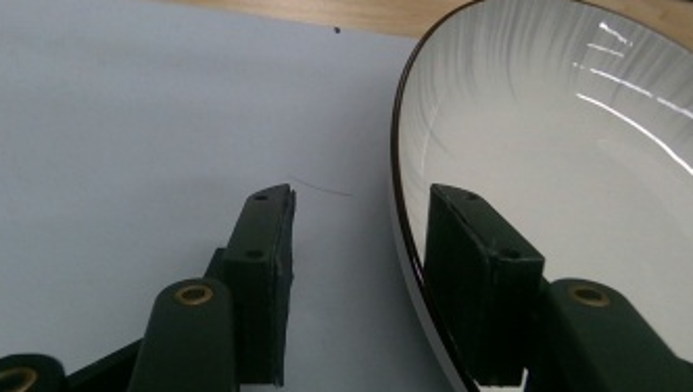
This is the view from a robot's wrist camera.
Which is the far one, the spot at pixel x=314, y=322 or the spot at pixel x=583, y=65?
A. the spot at pixel x=583, y=65
B. the spot at pixel x=314, y=322
Answer: A. the spot at pixel x=583, y=65
Which is the far one, the spot at pixel x=293, y=368 or the spot at pixel x=391, y=1?
A. the spot at pixel x=293, y=368
B. the spot at pixel x=391, y=1
Answer: B. the spot at pixel x=391, y=1
Which is the far one, the spot at pixel x=3, y=147 or the spot at pixel x=489, y=71?
A. the spot at pixel x=3, y=147
B. the spot at pixel x=489, y=71
Answer: B. the spot at pixel x=489, y=71
So how far away from us is the spot at pixel x=372, y=340 in this picture?
A. 121 mm
B. 226 mm
Answer: A. 121 mm
